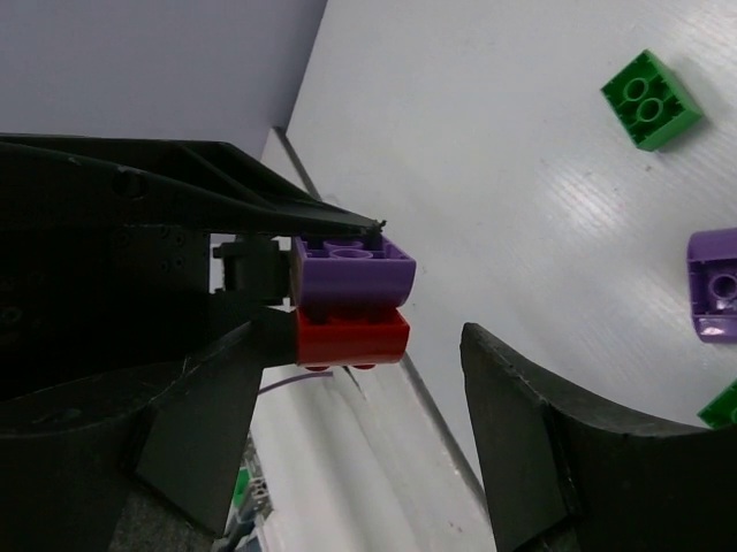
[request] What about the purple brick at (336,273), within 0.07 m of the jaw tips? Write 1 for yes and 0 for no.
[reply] 1
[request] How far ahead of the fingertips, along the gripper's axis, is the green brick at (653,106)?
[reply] About 0.161 m
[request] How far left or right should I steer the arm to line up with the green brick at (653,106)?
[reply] 0.164 m right
